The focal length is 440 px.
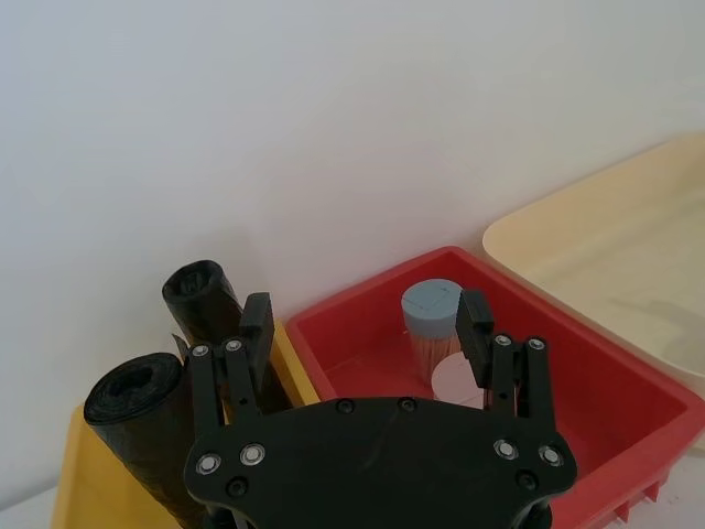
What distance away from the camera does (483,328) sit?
0.525 ft

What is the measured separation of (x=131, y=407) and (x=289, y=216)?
0.20m

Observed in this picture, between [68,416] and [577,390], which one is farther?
[68,416]

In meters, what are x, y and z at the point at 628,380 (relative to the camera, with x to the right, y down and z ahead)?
(0.168, 0.070, 0.260)

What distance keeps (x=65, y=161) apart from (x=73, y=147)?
0.040ft

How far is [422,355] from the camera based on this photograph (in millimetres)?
354

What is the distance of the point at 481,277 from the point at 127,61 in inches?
12.32

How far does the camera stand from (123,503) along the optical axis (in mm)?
342

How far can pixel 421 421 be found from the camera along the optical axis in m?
0.11

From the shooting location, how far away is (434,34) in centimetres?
34.9

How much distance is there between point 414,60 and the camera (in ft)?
1.15

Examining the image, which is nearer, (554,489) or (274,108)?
(554,489)

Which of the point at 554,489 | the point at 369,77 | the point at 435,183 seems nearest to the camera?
the point at 554,489

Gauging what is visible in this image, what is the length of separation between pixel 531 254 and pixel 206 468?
0.43 m

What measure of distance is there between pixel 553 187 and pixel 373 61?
0.25m

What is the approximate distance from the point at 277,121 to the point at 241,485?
0.28 meters

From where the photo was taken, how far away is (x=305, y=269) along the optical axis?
399 millimetres

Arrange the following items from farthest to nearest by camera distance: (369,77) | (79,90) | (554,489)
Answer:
(369,77)
(79,90)
(554,489)

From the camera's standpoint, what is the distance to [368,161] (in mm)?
370

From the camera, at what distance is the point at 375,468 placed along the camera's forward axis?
0.10 meters

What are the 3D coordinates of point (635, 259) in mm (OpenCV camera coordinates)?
(312, -7, 473)

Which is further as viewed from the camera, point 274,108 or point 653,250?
point 653,250

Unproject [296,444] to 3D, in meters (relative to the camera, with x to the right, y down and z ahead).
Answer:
(-0.014, 0.045, 0.109)
